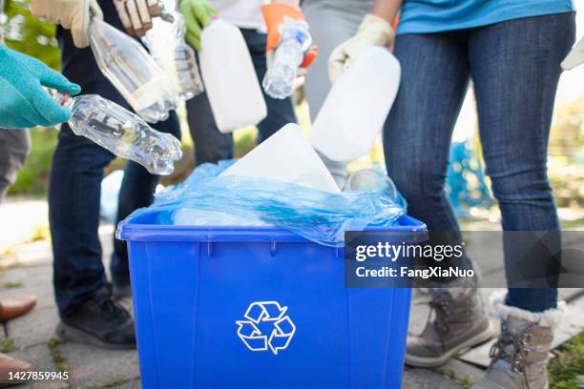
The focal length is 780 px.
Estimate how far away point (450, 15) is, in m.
1.302
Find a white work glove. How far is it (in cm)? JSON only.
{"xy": [360, 44], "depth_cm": 136.5}
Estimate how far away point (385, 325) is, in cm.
114.5
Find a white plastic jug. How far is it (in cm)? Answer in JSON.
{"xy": [285, 161], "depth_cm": 121.8}
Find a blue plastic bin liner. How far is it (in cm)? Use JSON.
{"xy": [276, 205], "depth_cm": 113.6}
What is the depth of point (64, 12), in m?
1.254
